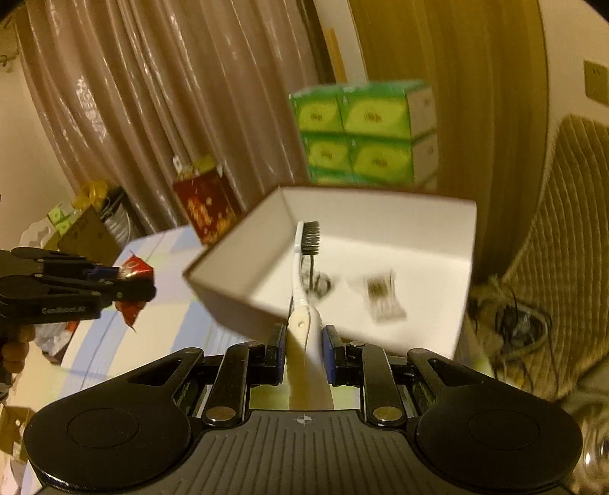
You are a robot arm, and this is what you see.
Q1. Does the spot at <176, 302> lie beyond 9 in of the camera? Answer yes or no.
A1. Yes

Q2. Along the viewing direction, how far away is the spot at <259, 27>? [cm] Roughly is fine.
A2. 97 cm

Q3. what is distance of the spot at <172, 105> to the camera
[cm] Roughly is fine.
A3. 116 cm

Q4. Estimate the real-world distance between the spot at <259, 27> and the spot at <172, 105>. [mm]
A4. 572 mm

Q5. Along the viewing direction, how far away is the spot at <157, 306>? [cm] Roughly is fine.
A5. 51 cm

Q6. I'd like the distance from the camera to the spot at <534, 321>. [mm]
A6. 541 mm

